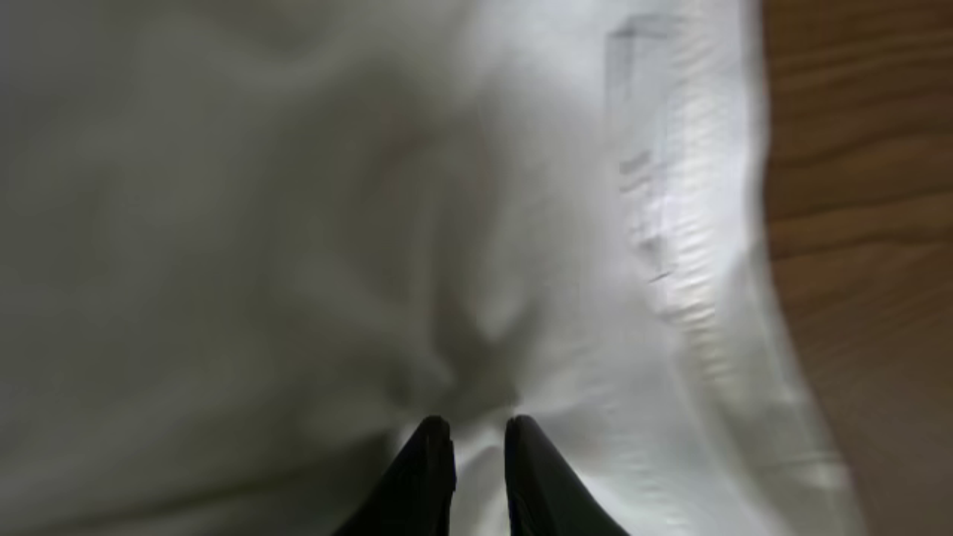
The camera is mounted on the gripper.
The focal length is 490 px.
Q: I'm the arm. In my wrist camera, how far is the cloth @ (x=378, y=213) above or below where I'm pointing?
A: 0.03m up
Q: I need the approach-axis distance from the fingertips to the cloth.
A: Approximately 0.05m
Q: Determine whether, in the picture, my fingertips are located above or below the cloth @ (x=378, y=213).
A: Below
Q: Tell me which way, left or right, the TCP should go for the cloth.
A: Left
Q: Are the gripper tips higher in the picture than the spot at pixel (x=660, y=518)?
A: Yes
